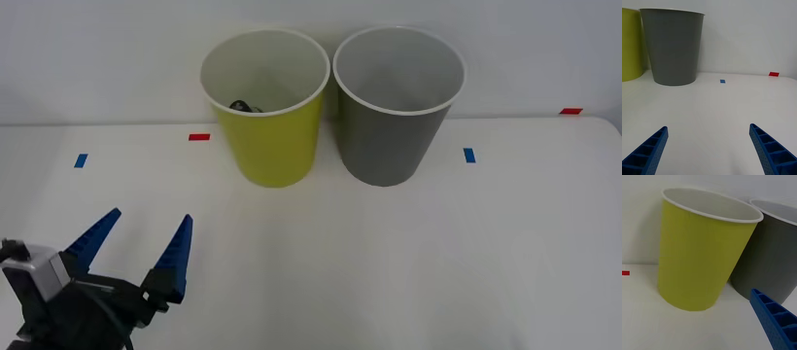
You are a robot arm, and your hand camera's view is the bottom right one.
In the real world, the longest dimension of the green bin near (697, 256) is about 275 millimeters.
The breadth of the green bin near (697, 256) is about 169 millimeters.
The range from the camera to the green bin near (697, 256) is 344 millimeters.
